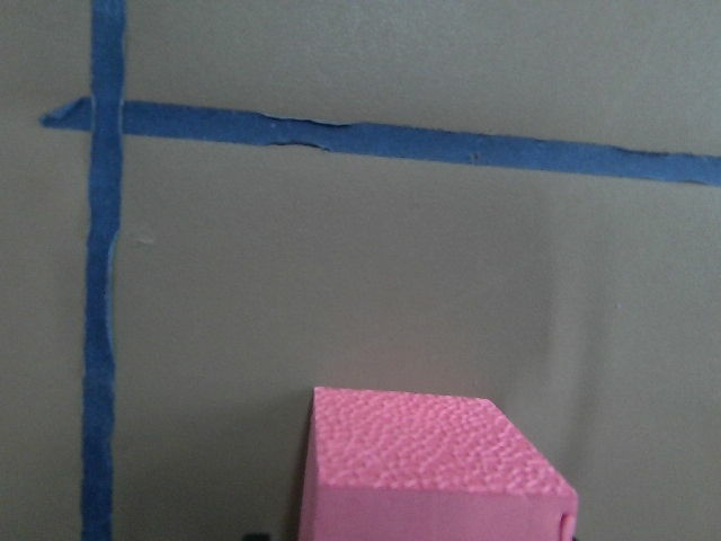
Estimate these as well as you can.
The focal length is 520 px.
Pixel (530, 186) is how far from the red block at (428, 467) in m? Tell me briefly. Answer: About 0.098 meters, straight-line.
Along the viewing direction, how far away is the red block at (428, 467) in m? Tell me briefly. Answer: Around 0.125 meters.
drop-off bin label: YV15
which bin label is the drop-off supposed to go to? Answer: it should go to the bin labeled YV15.
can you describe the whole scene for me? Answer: there's a plain grayish-brown surface with two strips of blue tape crossing near the upper left. a pink blocky object with a bumpy textured top sits at the bottom, partly cut off by the edge of the photo.
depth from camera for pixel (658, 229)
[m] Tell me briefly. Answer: The depth is 0.180 meters.
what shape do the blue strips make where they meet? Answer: they make a cross shape near the upper left.
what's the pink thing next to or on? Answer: on the grayish surface
